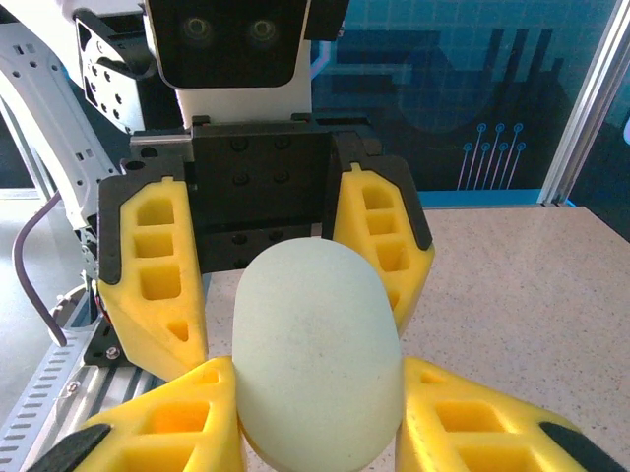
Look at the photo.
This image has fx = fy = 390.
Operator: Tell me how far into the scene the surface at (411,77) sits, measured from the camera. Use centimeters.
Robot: 68.3 cm
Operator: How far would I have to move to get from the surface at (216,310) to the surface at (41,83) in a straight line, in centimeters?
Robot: 31.3 cm
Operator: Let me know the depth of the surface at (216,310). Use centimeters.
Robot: 51.4 cm
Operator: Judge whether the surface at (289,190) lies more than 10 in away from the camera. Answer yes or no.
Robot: no
